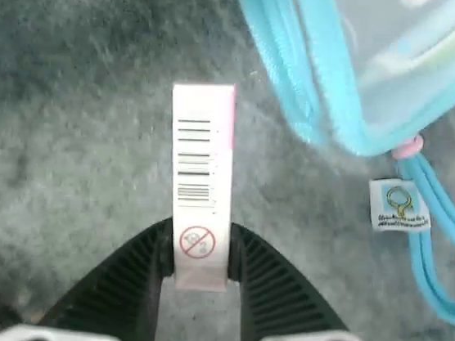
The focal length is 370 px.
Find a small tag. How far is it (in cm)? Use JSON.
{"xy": [399, 206], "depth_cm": 20.7}
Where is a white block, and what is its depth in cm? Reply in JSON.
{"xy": [203, 165], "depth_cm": 10.3}
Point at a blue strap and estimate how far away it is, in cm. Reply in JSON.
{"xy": [421, 267], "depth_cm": 21.9}
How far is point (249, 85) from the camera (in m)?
0.181
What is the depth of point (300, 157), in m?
0.195
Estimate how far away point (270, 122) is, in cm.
18.8
